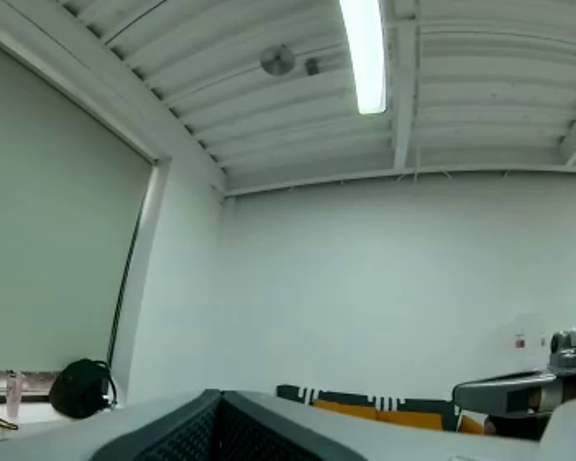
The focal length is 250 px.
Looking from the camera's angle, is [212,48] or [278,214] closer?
[212,48]

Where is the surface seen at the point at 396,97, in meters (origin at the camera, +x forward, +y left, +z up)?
(1.836, -0.837, 0.989)

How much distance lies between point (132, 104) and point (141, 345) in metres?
1.889

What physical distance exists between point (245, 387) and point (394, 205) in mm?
2293

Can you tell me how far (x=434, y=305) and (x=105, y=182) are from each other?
2.872 metres

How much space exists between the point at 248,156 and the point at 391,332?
217.9cm

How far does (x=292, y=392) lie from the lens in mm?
1935

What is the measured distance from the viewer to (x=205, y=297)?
2.390 m

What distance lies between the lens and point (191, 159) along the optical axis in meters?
2.294

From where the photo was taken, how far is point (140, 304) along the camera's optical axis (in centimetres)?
155.6

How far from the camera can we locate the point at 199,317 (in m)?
2.243

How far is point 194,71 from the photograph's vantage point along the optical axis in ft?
5.575

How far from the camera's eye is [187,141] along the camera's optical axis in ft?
7.340

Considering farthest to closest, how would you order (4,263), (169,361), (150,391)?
1. (169,361)
2. (150,391)
3. (4,263)

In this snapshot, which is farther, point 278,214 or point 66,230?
point 278,214

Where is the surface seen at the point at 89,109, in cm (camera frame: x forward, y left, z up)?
(142.6, 139.3, 99.8)

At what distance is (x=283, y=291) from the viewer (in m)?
2.417

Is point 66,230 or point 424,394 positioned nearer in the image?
point 66,230

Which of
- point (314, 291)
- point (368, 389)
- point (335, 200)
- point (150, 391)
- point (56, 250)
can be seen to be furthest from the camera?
point (335, 200)

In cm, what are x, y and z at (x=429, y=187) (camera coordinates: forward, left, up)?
(251.5, -141.5, 44.6)

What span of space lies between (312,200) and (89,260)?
2197 mm

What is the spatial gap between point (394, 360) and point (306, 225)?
1.506 meters

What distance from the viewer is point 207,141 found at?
7.967 feet
